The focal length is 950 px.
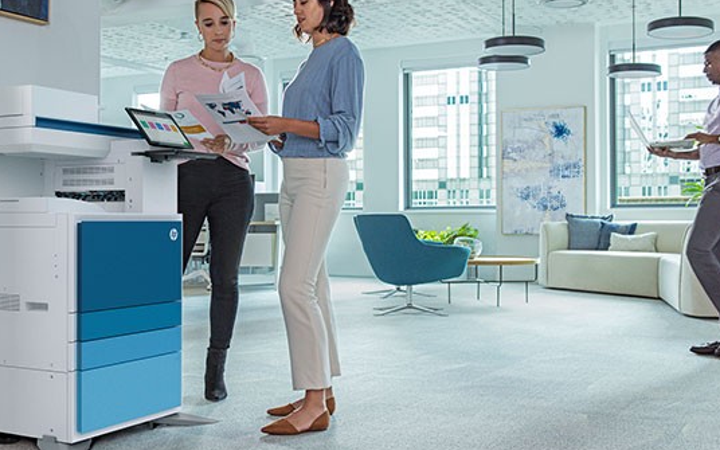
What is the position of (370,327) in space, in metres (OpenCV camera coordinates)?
(0.07, 0.73, 6.79)

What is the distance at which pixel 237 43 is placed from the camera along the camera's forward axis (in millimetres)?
11501

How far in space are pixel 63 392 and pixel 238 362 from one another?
2.06m

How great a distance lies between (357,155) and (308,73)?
34.2 ft

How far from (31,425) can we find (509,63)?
24.4ft

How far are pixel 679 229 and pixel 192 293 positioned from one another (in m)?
5.20

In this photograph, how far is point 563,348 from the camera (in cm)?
573

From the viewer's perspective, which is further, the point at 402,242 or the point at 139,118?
the point at 402,242

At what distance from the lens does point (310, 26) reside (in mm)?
3301

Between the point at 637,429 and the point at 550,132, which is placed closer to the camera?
the point at 637,429

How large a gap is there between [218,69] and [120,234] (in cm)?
105

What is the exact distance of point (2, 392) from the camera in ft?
9.99

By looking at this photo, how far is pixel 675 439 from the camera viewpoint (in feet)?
11.0

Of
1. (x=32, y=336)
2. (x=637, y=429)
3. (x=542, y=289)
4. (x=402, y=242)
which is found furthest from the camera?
(x=542, y=289)

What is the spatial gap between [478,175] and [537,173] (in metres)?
1.15

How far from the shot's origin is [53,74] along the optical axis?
3.85 metres

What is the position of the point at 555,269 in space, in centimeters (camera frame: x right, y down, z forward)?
(213, 48, 1051)

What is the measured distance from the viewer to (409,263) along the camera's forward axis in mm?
7691

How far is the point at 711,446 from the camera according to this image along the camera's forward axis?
10.7 feet

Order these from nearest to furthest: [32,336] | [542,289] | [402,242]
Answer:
1. [32,336]
2. [402,242]
3. [542,289]

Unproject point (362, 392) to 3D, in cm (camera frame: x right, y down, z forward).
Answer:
(1, 73, 414)

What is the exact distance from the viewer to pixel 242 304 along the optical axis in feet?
27.2

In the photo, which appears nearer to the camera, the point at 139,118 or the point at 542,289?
the point at 139,118
